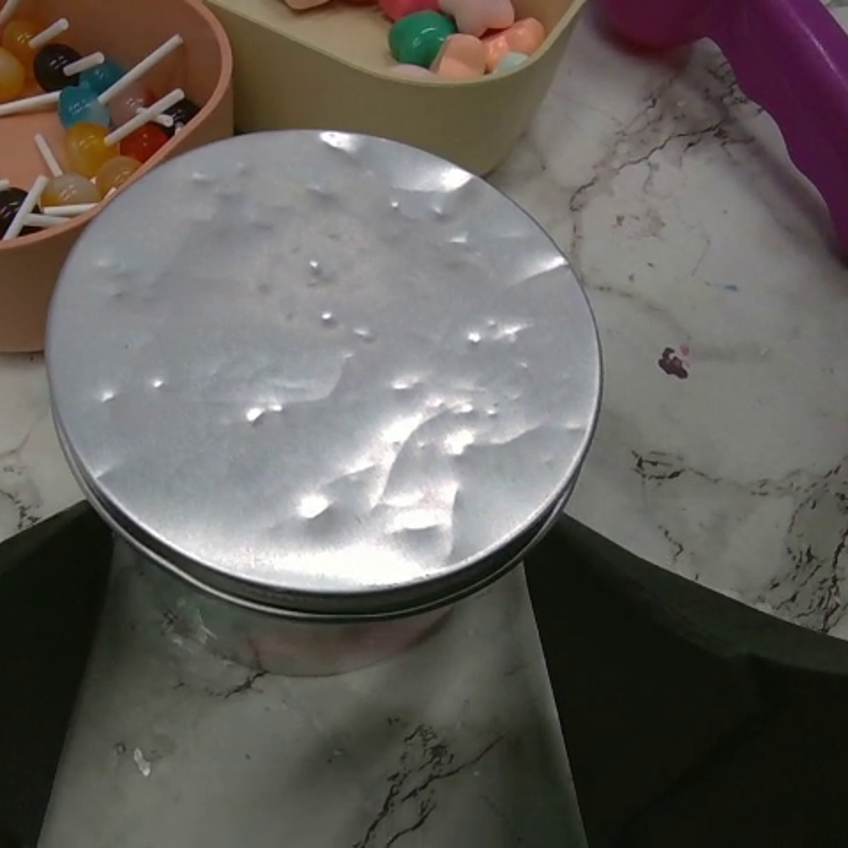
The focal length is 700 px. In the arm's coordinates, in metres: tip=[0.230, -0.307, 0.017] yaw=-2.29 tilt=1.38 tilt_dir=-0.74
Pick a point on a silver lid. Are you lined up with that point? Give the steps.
Silver lid: pixel (324, 352)
Spot straight below the gripper: (315, 520)
Error right in the image ≈ -0.002 m
Error up in the image ≈ 0.004 m
Image right, in the arm's axes = (cos(yaw), sin(yaw)) = (cos(-2.29), sin(-2.29)) = (-0.659, -0.752)
Image up, in the arm's axes = (-sin(yaw), cos(yaw)) = (0.752, -0.659)
Move = error right * image right + error up * image up = -0.002 * (-0.659, -0.752) + 0.004 * (0.752, -0.659) = (0.004, -0.001) m
Target = tip + move = (0.230, -0.307) + (0.004, -0.001) = (0.234, -0.308) m
Distance to move = sqrt(0.004^2 + (-0.001)^2) = 0.004 m
Lined up (within 0.02 m)? 0.004 < 0.02, so yes
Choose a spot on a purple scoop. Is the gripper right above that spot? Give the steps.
Purple scoop: pixel (790, 53)
Spot straight below the gripper: (315, 520)
Error right in the image ≈ 0.139 m
Error up in the image ≈ 0.144 m
Image right, in the arm's axes = (cos(yaw), sin(yaw)) = (cos(-2.29), sin(-2.29)) = (-0.659, -0.752)
Image up, in the arm's axes = (-sin(yaw), cos(yaw)) = (0.752, -0.659)
Move = error right * image right + error up * image up = 0.139 * (-0.659, -0.752) + 0.144 * (0.752, -0.659) = (0.017, -0.199) m
Target = tip + move = (0.230, -0.307) + (0.017, -0.199) = (0.247, -0.506) m
Distance to move = sqrt(0.017^2 + (-0.199)^2) = 0.200 m
Lined up (within 0.02 m)? 0.200 >= 0.02, so no
